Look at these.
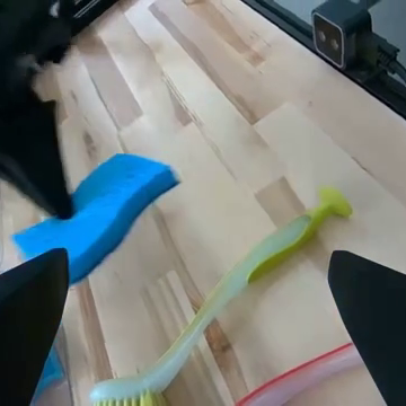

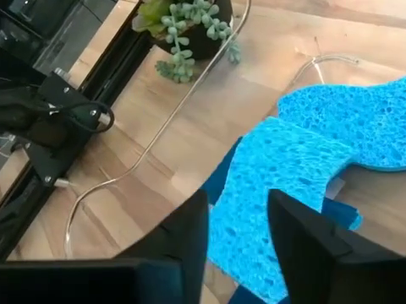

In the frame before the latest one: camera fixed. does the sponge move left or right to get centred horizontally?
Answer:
right
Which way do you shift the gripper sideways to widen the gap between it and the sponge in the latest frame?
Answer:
left
